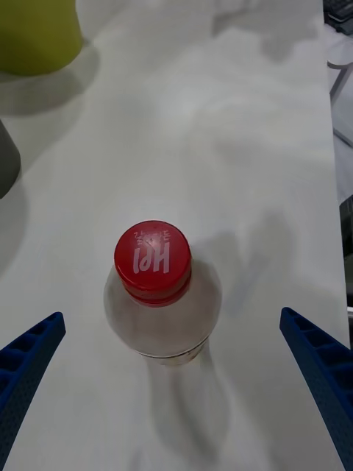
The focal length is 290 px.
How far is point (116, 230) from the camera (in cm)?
35.4
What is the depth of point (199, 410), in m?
0.27
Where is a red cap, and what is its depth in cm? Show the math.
Pixel: (151, 262)
Opposite edges: (152, 220), (152, 305)
Span in pixels = 305 - 220 = 85 px
Actual span ≈ 3.5 cm
Depth = focal length * actual span / span in pixels = 290 * 3.5 / 85 = 11.9 cm
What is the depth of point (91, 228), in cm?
35.6
